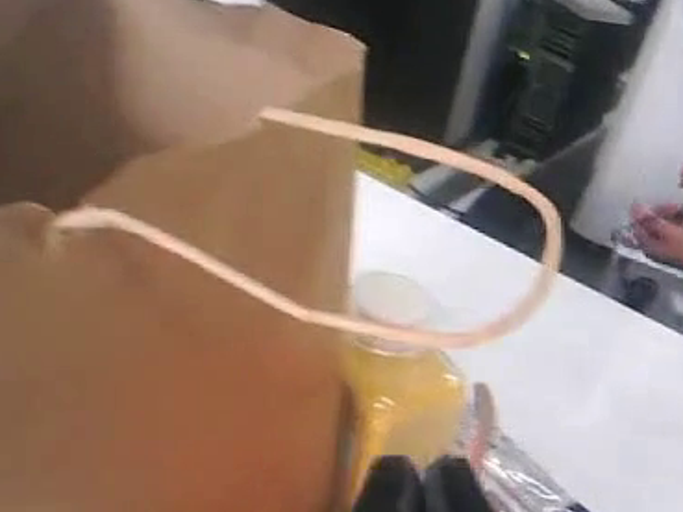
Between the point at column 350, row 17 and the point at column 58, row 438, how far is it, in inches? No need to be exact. roughly 98 in
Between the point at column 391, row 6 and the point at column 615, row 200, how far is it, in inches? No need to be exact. roughly 32 in
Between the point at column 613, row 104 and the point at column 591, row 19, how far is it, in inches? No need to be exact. roughly 15 in
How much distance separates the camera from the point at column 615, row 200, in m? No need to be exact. Somewhere near 2.29 m.
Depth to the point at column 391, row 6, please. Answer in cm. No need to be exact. 253 cm.
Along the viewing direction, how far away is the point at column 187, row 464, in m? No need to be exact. Roughly 0.31 m from the viewpoint.
